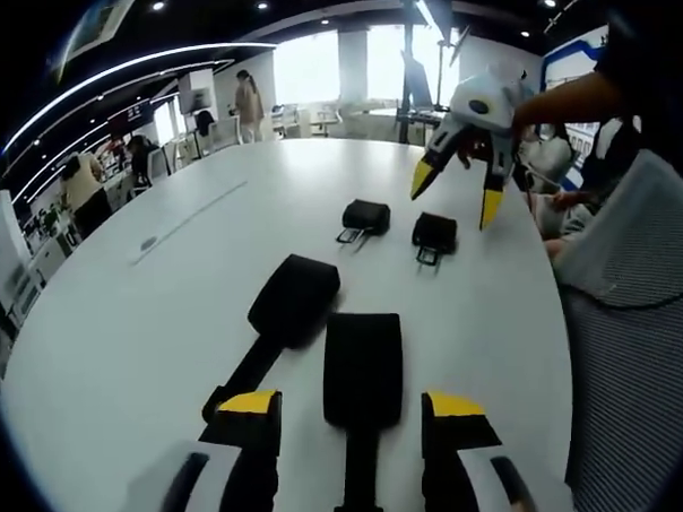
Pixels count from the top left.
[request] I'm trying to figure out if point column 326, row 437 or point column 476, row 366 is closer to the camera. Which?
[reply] point column 326, row 437
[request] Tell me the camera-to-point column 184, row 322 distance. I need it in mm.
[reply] 193 millimeters
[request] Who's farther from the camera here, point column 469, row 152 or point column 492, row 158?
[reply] point column 469, row 152
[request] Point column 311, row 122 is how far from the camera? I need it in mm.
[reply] 3628 millimeters
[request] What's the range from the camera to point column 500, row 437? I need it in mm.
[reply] 101 millimeters
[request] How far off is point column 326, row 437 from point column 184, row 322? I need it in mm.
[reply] 170 millimeters
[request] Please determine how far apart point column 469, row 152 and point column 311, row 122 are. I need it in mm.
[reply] 4041 millimeters
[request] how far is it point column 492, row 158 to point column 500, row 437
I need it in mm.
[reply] 284 millimeters
